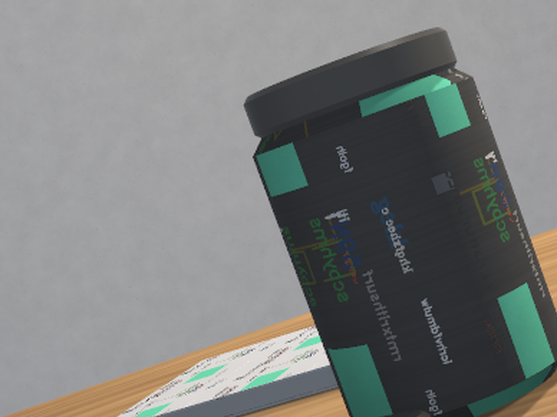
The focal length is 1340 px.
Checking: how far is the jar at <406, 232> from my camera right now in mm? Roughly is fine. 429 mm
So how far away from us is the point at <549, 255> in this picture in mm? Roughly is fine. 723 mm
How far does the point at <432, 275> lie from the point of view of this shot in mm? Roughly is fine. 429 mm
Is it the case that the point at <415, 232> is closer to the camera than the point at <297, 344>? yep
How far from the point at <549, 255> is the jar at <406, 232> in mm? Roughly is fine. 314 mm
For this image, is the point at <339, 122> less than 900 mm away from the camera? yep
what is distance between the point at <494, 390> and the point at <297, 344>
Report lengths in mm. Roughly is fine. 246 mm
